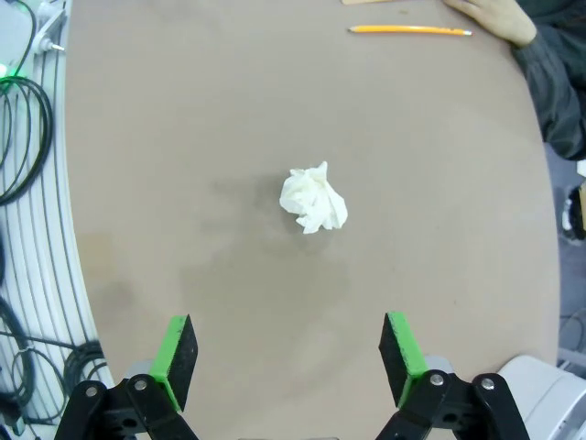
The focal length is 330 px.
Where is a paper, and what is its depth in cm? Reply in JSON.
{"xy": [308, 196], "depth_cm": 28.5}
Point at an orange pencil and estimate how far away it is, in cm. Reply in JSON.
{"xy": [379, 27], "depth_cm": 32.5}
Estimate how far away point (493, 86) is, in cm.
35.0
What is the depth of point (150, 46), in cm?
29.5
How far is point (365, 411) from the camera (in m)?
0.331
